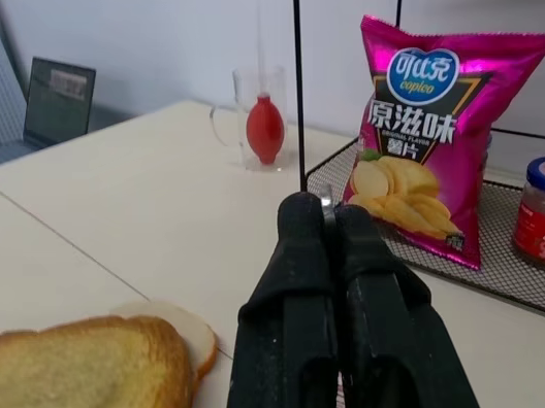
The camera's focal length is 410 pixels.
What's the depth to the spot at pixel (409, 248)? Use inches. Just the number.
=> 14.5
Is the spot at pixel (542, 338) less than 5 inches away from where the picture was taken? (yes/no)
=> No.
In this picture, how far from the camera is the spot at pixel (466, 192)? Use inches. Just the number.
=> 12.4
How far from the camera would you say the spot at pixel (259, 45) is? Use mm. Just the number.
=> 668
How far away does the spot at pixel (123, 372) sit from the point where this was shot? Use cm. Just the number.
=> 24.5
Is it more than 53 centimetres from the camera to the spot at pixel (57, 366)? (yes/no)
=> No.
